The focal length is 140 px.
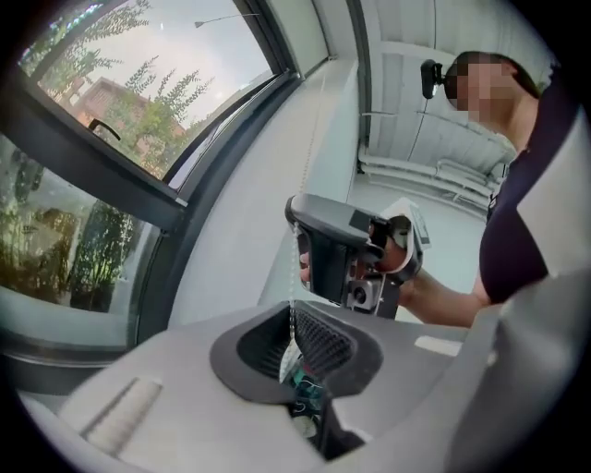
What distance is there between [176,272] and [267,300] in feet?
0.793

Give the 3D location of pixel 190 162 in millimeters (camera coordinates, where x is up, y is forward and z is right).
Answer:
(253, 392, -355)

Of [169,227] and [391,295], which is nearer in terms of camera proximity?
[391,295]

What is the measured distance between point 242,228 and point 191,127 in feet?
1.478

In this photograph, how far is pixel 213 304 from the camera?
0.236 m

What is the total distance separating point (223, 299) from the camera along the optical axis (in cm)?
23.2

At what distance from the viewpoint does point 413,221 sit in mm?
117

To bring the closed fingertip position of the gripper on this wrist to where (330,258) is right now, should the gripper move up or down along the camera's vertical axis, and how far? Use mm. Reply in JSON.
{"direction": "up", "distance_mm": 25}

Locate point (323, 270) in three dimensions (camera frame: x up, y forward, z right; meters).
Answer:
(-0.042, 0.157, 0.036)

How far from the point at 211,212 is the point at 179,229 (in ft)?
0.311

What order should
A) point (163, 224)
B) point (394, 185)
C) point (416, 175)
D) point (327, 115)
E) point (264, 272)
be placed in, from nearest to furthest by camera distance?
1. point (264, 272)
2. point (163, 224)
3. point (327, 115)
4. point (416, 175)
5. point (394, 185)

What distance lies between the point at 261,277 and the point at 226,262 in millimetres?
88

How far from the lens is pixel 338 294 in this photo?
0.151 m

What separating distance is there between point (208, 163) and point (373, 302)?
44.3cm

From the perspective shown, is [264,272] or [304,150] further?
[304,150]

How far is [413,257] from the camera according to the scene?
0.106 m

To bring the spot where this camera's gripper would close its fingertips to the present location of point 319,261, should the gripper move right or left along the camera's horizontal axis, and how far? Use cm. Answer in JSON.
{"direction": "right", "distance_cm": 2.1}

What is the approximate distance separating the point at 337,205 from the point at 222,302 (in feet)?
0.843

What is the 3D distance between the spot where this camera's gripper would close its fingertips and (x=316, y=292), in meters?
0.047

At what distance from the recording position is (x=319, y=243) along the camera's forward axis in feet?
0.489

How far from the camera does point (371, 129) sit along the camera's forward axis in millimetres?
1242

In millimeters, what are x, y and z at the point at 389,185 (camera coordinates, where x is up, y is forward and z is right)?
(709, 1718, 1396)

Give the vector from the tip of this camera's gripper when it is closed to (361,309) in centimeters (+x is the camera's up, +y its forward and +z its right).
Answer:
(-2.3, 1.5, 6.3)

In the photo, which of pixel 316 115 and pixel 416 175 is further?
pixel 416 175

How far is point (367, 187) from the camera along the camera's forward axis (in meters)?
1.882

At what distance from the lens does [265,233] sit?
9.74 inches

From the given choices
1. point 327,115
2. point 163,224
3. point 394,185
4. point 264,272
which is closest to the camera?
point 264,272
